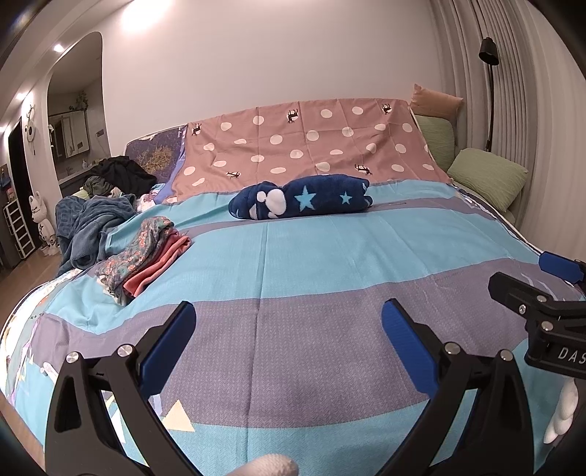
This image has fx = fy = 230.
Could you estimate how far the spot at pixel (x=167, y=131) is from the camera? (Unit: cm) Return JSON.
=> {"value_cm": 121.9}
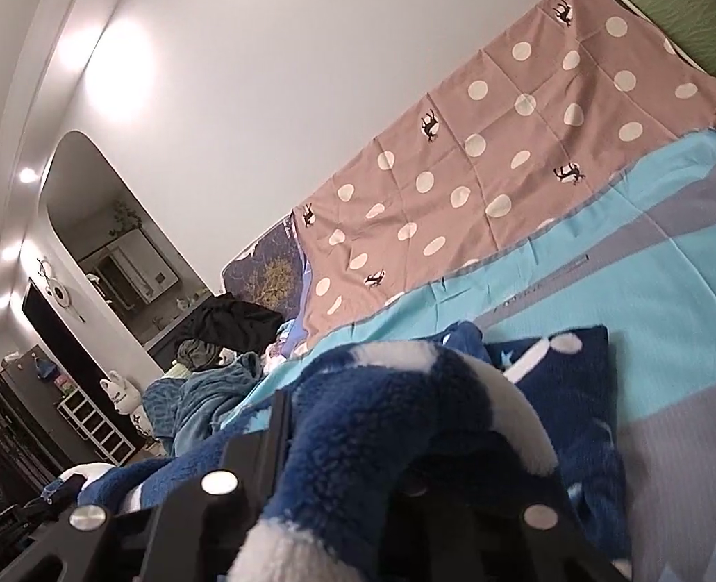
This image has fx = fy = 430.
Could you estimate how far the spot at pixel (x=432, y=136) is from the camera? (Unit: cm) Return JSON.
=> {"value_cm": 131.5}
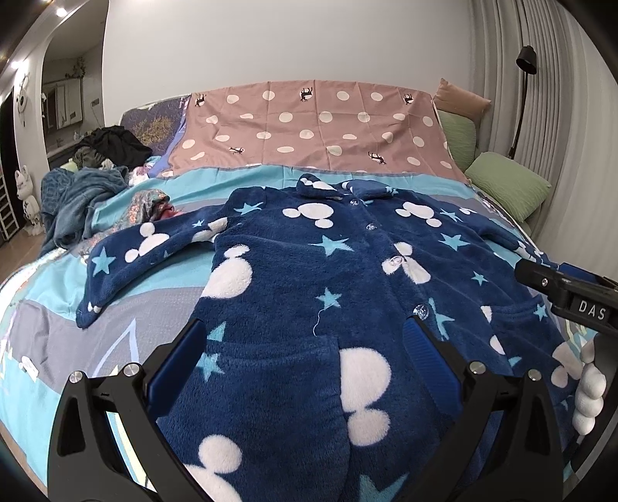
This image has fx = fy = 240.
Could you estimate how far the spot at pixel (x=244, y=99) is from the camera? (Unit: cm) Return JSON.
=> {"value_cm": 110.8}
